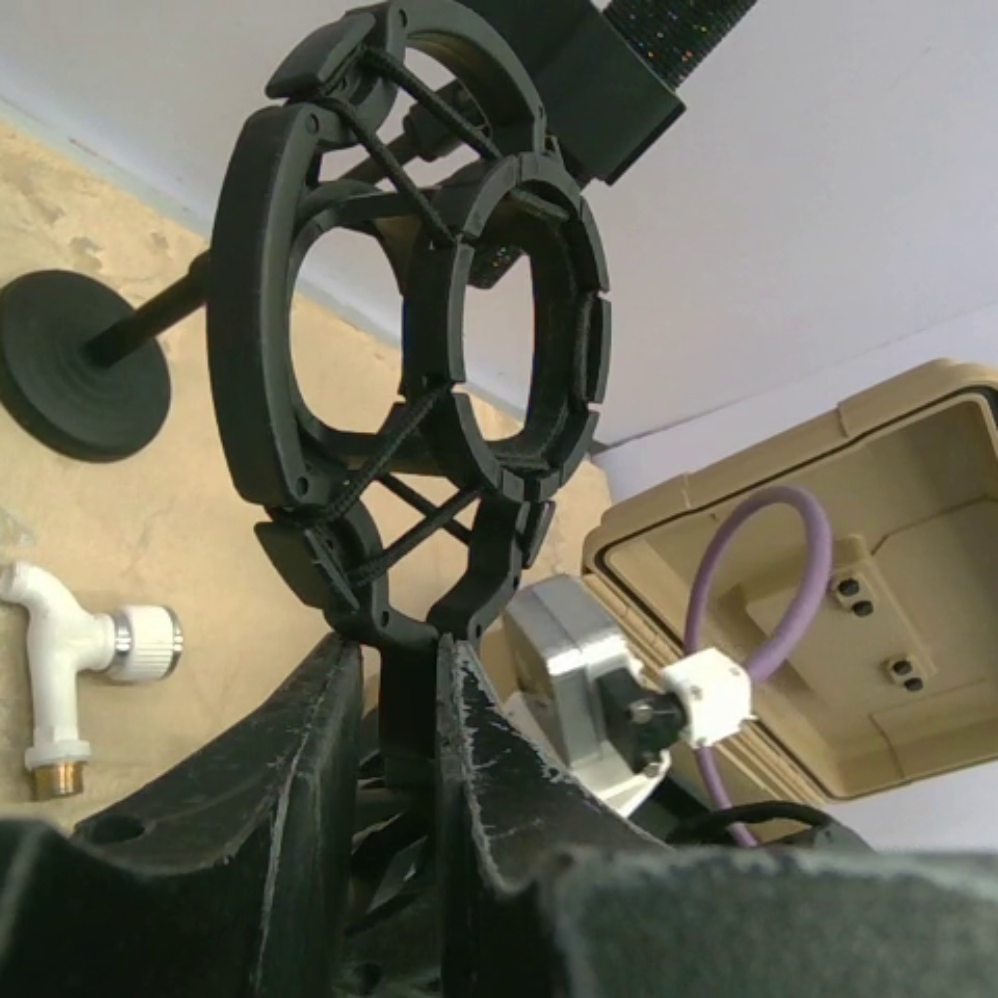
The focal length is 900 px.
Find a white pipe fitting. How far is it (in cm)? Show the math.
Position in the image: (123, 643)
Edge pixels: (32, 680), (180, 658)
Apparent span = sqrt((180 - 32)**2 + (680 - 658)**2) = 150 px
Real span ~ 6.8 cm
Depth = focal length * real span / apparent span = 900 * 6.8 / 150 = 40.8 cm
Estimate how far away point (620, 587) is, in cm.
54.4
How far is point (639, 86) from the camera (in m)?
0.313
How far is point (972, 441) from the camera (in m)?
0.463
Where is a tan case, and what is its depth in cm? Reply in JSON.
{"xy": [961, 552], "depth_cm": 56.0}
